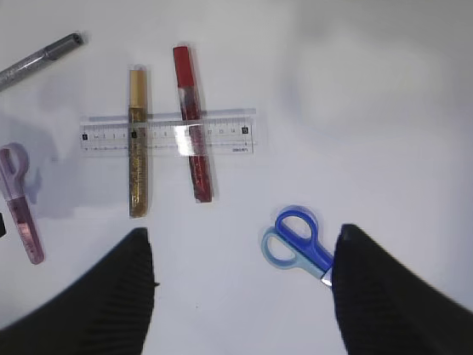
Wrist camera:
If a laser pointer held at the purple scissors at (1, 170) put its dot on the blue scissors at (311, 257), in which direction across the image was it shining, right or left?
right
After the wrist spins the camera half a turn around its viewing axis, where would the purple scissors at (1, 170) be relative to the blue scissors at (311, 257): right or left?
right
